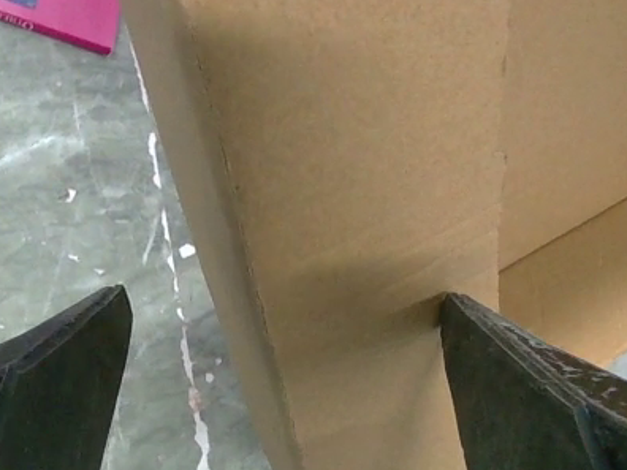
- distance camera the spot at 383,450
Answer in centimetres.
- 16.6 cm.
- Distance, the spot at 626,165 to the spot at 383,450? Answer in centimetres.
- It's about 18.8 cm.
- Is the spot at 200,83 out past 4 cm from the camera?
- Yes.
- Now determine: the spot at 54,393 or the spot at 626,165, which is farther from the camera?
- the spot at 626,165
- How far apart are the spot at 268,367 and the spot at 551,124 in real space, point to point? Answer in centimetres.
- My estimate is 16.2 cm.
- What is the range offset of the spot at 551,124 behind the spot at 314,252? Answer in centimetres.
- 11.7 cm, approximately.
